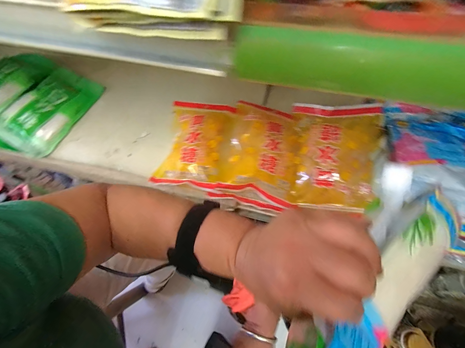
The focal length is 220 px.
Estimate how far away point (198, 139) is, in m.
0.44
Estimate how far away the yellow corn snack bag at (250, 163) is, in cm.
41.2
